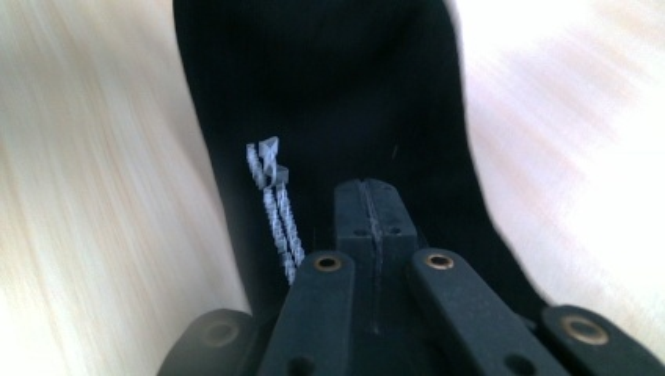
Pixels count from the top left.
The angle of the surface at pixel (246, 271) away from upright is 90 deg.
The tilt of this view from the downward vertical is 30 deg.
